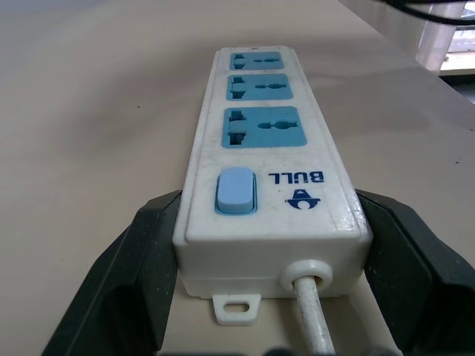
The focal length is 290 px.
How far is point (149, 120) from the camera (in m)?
0.204
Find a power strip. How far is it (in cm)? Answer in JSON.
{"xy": [271, 215], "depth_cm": 8.6}
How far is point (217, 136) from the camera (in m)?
0.119
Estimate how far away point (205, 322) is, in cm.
10.0
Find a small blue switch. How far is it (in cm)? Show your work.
Pixel: (236, 182)
Edge pixels: (217, 190), (254, 190)
Apparent size = 254 - 217 = 37 px
Physical size ≈ 1.1 cm
Depth = focal length × physical size / apparent size = 290 × 1.1 / 37 = 8.6 cm
